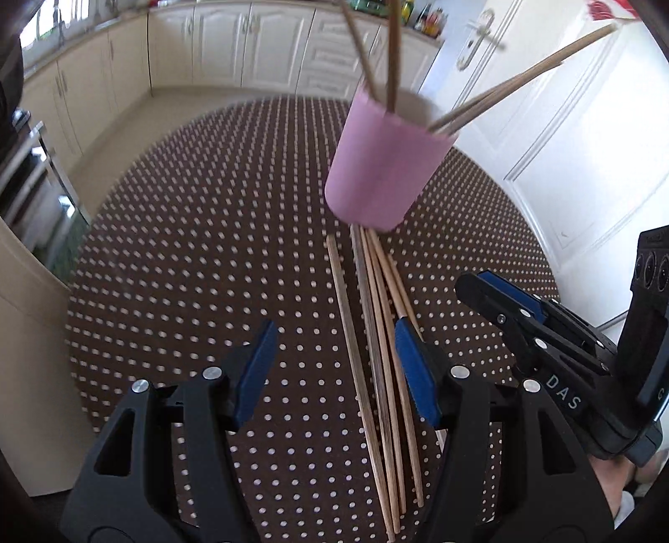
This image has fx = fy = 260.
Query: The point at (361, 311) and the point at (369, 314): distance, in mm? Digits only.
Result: 7
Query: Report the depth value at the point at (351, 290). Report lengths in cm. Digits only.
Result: 20.5
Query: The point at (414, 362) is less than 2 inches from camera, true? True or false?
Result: False.
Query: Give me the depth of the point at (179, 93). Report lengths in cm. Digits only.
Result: 121.0
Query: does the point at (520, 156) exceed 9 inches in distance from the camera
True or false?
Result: True.
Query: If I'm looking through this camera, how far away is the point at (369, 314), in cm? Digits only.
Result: 19.7
